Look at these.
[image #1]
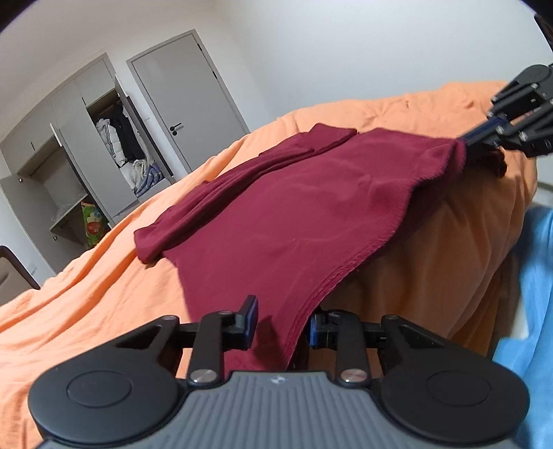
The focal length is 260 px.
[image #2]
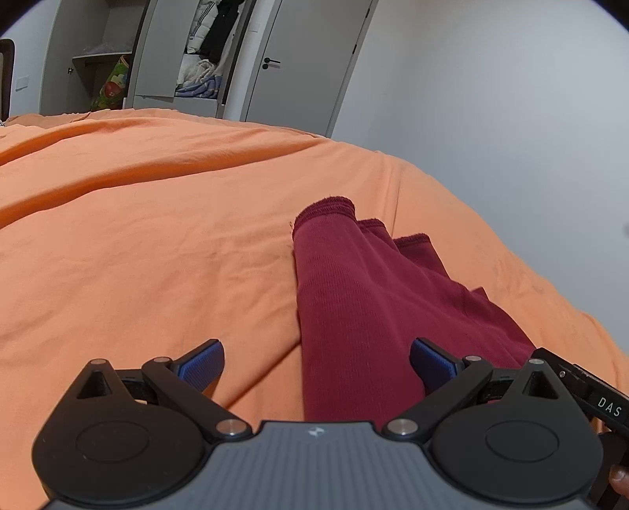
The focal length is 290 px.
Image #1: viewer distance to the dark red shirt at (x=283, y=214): 26.1 cm
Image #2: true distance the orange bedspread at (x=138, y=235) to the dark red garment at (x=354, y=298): 18.1 cm
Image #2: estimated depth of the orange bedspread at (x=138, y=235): 20.6 cm
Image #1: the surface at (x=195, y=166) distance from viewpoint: 281.0 cm
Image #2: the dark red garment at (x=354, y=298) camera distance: 14.2 cm
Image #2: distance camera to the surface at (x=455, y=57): 154.3 cm
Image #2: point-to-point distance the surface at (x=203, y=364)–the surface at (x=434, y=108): 228.2 cm
